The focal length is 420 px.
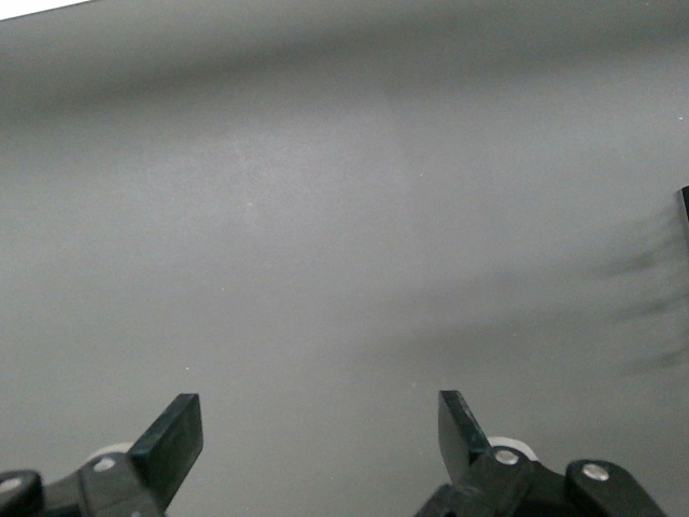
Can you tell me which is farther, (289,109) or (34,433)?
(34,433)

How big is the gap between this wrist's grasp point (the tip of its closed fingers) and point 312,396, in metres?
0.45

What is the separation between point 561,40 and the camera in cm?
53.5

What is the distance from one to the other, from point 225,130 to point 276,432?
16.78 inches

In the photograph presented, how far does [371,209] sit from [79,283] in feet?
1.37

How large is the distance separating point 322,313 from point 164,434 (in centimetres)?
45.8

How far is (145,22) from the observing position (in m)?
0.54

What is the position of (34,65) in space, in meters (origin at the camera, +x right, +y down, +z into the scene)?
(-0.410, -0.259, 0.543)

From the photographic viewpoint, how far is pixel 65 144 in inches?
21.82

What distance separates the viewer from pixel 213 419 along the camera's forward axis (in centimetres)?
59.8

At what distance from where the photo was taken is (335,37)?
1.762 ft

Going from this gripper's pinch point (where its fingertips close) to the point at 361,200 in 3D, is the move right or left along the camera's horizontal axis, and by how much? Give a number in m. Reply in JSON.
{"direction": "right", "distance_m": 0.028}

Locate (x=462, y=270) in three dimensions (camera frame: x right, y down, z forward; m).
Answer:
(0.157, 0.011, 0.570)

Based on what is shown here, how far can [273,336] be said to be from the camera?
583 millimetres

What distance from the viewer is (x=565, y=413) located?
0.59m

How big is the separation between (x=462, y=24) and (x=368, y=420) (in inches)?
21.66

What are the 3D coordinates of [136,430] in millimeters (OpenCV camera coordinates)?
(-307, 243, 601)

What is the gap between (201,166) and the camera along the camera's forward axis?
556mm

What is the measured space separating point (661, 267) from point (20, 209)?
88.1 cm

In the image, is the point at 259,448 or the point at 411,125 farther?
the point at 259,448

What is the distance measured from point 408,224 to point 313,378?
0.25 metres

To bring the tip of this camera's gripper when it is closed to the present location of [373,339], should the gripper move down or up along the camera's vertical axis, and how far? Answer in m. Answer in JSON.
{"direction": "down", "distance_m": 0.045}

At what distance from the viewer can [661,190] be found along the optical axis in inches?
21.91

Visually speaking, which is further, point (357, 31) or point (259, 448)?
point (259, 448)

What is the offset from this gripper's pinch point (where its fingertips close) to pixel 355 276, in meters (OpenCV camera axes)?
(0.021, -0.044, 0.408)
